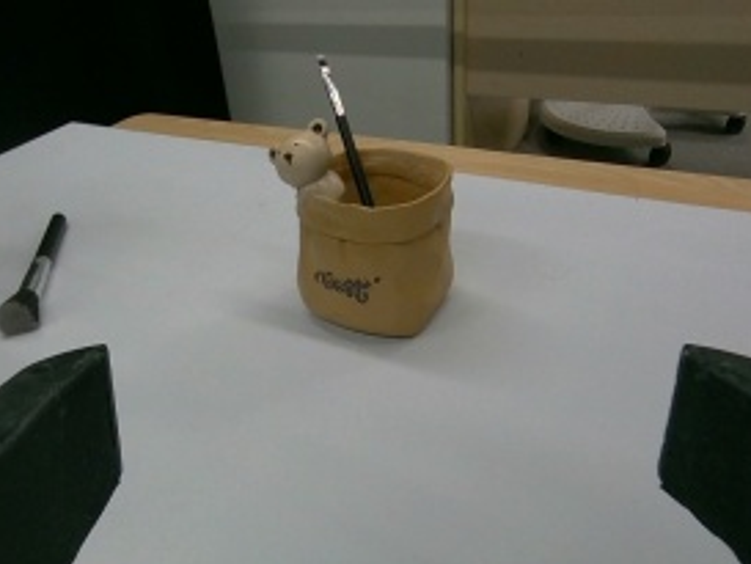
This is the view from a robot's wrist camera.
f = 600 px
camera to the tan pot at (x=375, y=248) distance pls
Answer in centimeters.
28.0
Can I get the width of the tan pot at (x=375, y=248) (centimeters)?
7.4
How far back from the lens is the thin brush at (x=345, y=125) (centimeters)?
31.7
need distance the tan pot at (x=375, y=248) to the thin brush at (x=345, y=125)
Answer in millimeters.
81
